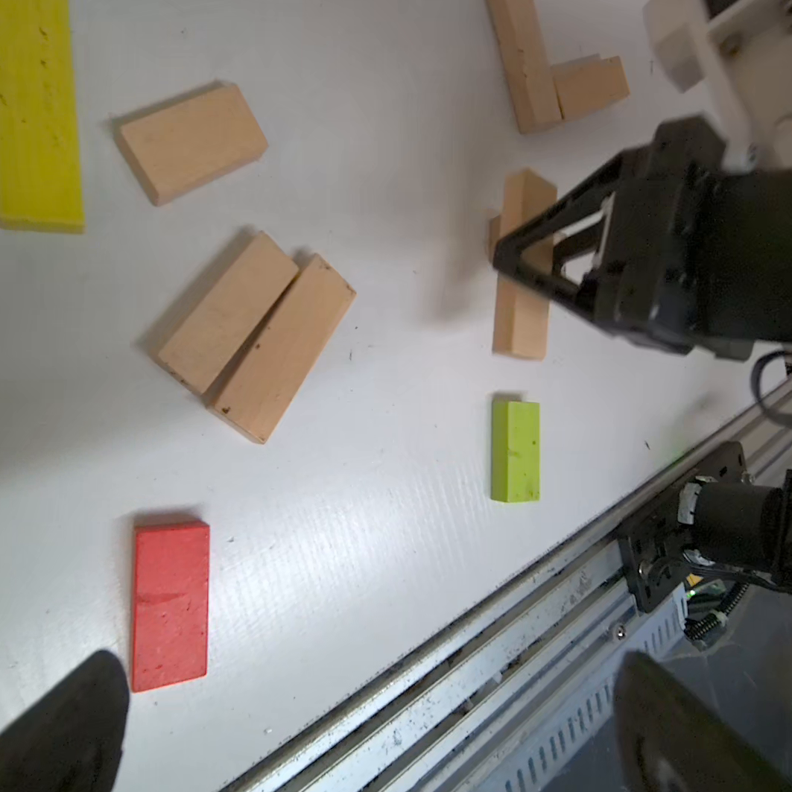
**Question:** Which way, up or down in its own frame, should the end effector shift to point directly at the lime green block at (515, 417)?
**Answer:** down

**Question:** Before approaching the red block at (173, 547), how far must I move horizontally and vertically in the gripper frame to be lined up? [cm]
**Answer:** left by 8.2cm, then down by 5.8cm

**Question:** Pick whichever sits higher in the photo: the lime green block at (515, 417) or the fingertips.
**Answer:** the lime green block at (515, 417)

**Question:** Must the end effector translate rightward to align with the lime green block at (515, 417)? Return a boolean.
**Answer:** true

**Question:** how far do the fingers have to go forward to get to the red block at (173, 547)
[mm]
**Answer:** 95mm

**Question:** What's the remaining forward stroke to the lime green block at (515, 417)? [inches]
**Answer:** 8.3in

